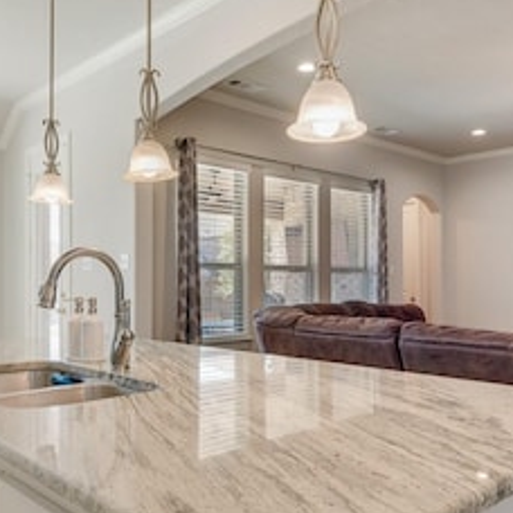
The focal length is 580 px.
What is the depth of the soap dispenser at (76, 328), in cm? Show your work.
Opposite edges: (80, 296), (76, 359)
Physical size ≈ 22.1 cm
Apparent size = sqrt((80 - 76)^2 + (359 - 296)^2) = 63 px
Depth = focal length * physical size / apparent size = 580 * 22.1 / 63 = 203.5 cm
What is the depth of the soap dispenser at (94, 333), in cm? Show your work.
Opposite edges: (95, 296), (94, 361)
Physical size ≈ 23.0 cm
Apparent size = sqrt((95 - 94)^2 + (361 - 296)^2) = 65 px
Depth = focal length * physical size / apparent size = 580 * 23.0 / 65 = 205.2 cm
